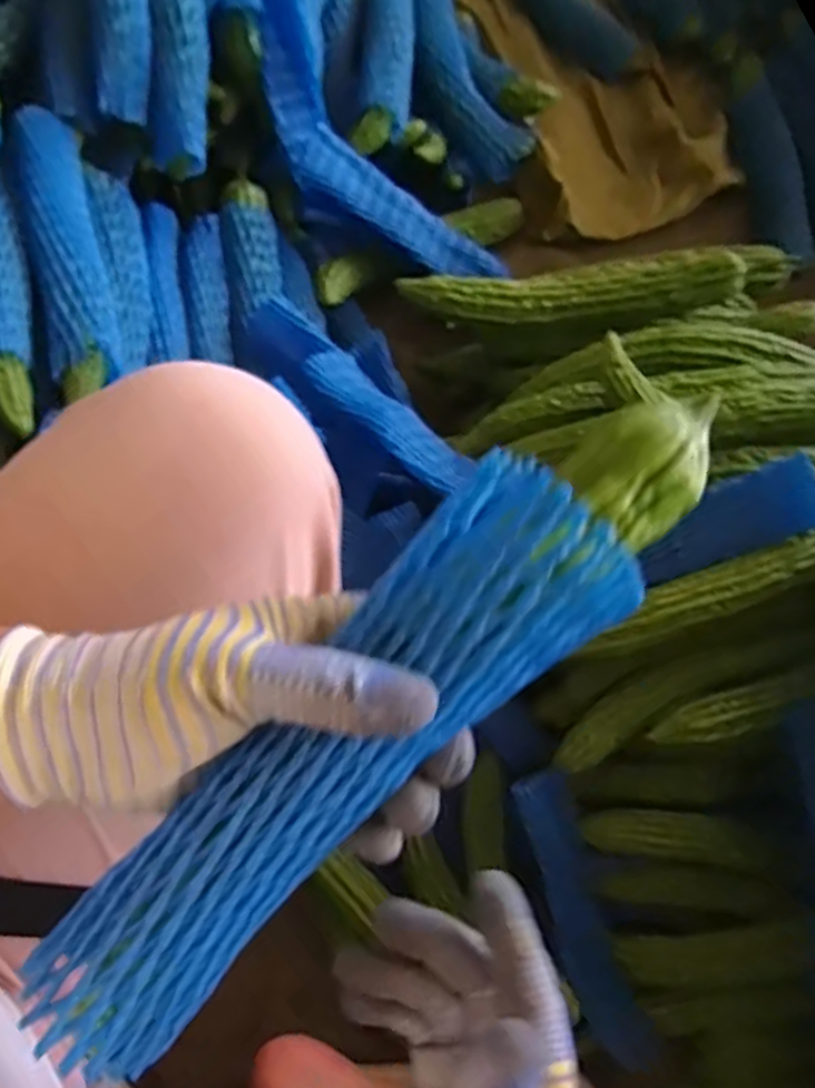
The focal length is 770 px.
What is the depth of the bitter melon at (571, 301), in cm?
67.4
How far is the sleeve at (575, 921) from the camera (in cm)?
59.9
